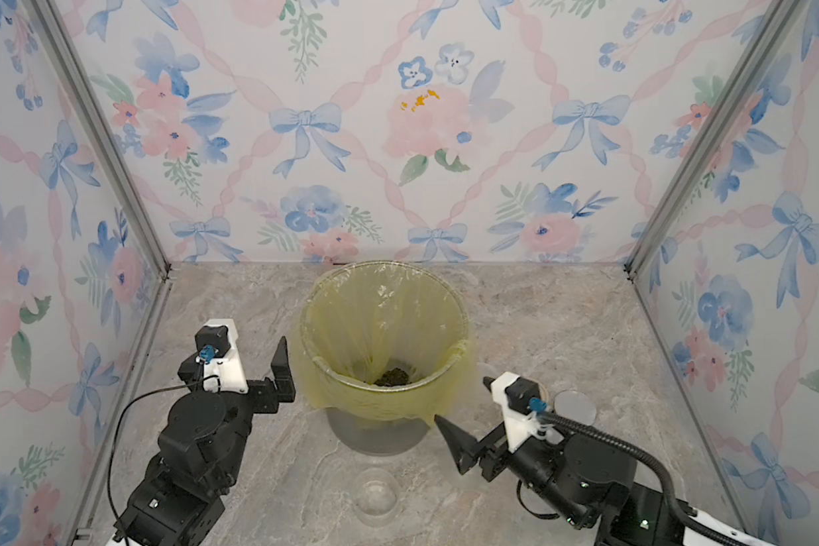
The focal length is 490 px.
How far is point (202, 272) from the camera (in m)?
1.228
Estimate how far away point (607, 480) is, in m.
0.493
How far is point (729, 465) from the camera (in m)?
0.955
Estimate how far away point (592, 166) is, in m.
1.058
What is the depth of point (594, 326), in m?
1.122
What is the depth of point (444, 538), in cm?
83.6
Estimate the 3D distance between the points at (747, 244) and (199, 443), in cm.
99.1
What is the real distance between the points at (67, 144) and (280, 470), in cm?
71.1
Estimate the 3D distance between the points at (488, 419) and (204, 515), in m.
0.619
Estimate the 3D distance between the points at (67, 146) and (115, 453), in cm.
64.1
